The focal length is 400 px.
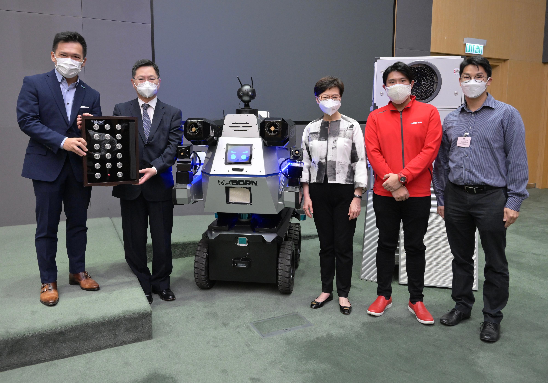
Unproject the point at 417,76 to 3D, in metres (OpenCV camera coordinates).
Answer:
(1.21, -0.97, 3.34)

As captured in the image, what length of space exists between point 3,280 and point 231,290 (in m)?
1.58

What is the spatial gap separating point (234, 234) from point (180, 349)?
93 cm

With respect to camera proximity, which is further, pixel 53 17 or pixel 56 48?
pixel 53 17

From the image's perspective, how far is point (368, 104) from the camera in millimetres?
5945

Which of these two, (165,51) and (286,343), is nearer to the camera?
(286,343)

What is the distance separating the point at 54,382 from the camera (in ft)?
6.46

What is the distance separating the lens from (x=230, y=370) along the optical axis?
2074 mm

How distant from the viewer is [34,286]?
259 centimetres

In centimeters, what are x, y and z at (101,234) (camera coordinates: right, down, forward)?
(-171, 42, 392)

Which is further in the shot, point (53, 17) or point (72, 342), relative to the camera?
point (53, 17)

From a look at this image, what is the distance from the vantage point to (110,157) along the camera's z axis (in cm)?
238

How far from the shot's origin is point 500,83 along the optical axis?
24.8 feet

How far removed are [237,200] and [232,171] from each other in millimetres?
219

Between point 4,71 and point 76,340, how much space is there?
3.24 meters

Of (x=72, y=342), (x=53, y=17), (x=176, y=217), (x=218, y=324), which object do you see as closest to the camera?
(x=72, y=342)

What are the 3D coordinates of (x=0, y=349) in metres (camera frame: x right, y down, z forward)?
(-1.40, 0.81, 2.03)

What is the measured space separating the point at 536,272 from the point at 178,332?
10.3 feet

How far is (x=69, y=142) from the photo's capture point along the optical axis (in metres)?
2.22

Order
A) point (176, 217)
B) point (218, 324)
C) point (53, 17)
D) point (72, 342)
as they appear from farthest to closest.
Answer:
point (176, 217), point (53, 17), point (218, 324), point (72, 342)

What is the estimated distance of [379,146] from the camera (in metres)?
2.54

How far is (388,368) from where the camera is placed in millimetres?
2100

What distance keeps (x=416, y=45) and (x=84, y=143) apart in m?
5.41
